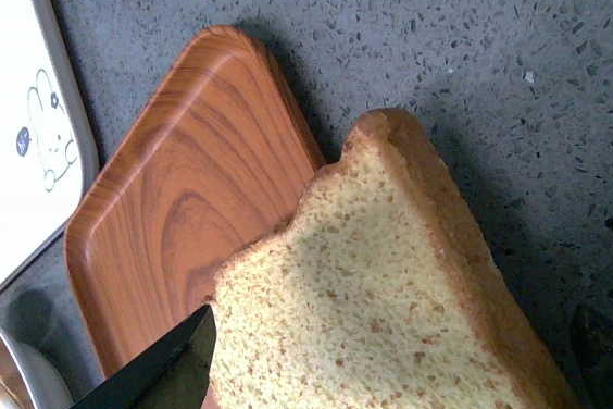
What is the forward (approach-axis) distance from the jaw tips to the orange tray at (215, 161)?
9.6 centimeters.
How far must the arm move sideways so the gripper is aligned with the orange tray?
Left: 6.5 centimeters.
